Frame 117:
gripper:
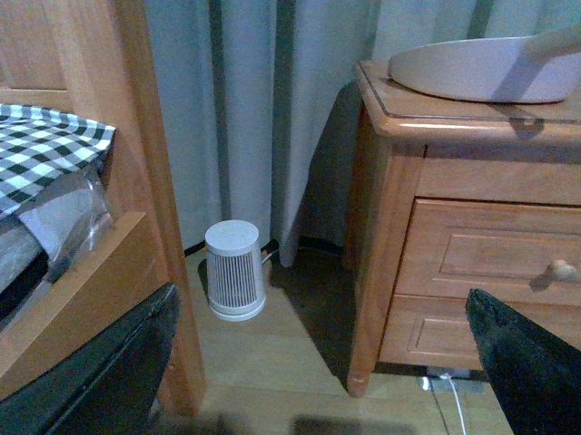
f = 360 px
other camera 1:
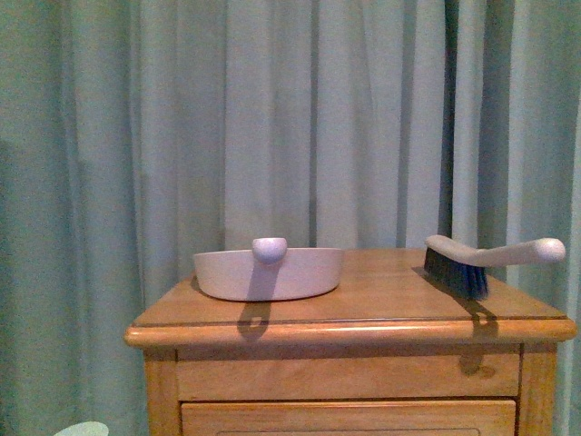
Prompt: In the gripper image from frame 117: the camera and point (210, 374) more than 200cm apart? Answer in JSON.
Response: {"result": false}

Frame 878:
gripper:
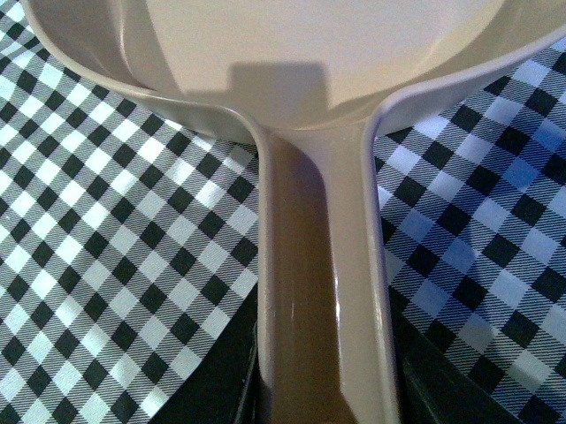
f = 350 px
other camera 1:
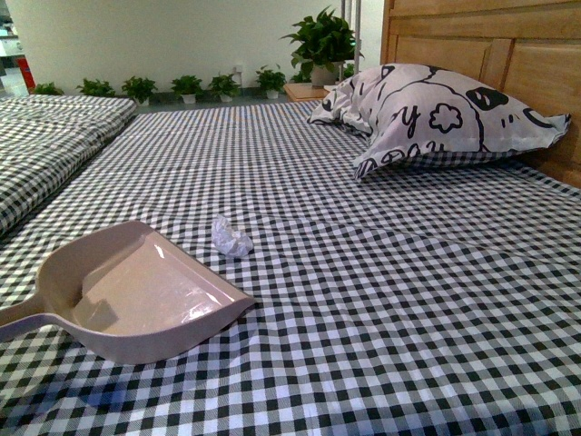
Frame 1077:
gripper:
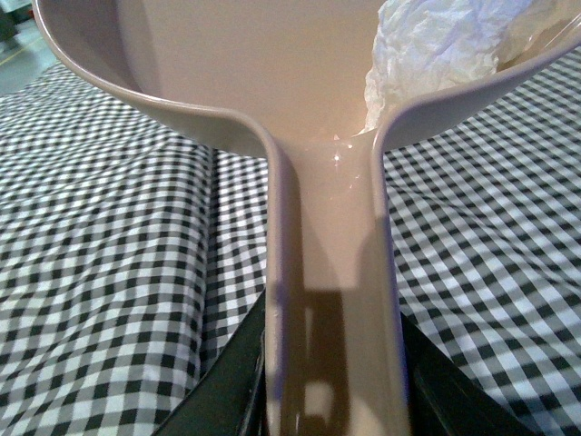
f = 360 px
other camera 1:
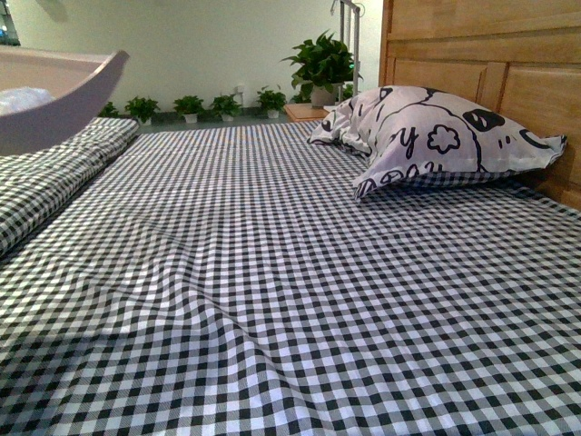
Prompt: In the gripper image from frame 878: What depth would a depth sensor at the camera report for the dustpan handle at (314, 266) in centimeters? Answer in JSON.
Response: {"result_cm": 9.4}

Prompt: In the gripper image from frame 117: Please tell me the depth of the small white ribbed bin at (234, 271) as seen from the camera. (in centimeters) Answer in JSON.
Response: {"result_cm": 72.8}

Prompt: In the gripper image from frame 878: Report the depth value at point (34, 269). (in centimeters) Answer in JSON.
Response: {"result_cm": 17.1}

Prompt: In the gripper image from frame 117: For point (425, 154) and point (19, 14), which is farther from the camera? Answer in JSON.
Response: {"result": "point (425, 154)"}

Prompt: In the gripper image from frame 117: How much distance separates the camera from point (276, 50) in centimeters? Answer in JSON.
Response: {"result_cm": 67.7}

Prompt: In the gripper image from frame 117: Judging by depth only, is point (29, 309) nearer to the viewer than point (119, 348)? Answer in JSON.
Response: {"result": false}

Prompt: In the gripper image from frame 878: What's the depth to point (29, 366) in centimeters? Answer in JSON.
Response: {"result_cm": 16.0}

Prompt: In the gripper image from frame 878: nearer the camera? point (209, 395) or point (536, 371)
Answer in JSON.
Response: {"result": "point (209, 395)"}

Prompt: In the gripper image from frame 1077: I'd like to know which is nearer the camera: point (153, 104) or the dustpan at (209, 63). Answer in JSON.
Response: {"result": "point (153, 104)"}

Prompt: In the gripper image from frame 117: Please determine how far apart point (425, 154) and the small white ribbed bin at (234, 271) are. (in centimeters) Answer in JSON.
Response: {"result_cm": 46.5}

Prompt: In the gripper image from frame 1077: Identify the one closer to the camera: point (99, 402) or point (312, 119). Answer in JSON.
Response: {"result": "point (312, 119)"}

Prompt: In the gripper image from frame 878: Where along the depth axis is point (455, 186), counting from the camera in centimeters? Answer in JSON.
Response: {"result_cm": 14.2}

